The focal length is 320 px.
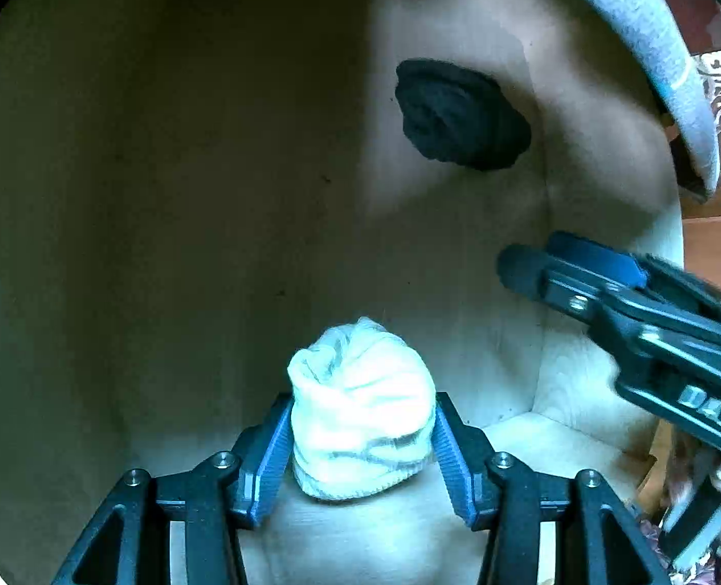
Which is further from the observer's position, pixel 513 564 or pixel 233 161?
pixel 233 161

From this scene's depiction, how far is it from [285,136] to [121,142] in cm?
7.9

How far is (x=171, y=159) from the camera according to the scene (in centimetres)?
11.1

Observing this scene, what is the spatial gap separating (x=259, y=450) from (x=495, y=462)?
6.8 centimetres

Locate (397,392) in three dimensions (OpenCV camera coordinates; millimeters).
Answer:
(12, 33, 99)

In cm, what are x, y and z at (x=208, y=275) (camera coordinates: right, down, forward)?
(-6.5, -0.8, 12.4)

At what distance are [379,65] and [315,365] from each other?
164 mm

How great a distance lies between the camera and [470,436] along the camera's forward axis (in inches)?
3.42

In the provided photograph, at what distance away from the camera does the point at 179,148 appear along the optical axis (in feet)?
0.368

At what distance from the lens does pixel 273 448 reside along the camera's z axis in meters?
0.086

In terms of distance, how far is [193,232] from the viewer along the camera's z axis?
0.119 m

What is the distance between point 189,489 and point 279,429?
3.9 cm

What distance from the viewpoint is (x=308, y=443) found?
0.097 m

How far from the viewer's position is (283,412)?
0.335ft

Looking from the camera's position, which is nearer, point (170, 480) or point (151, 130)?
point (170, 480)

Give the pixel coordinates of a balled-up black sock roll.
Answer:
(461, 115)

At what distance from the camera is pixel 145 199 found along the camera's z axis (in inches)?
4.26

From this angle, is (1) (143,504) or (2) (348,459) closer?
(1) (143,504)
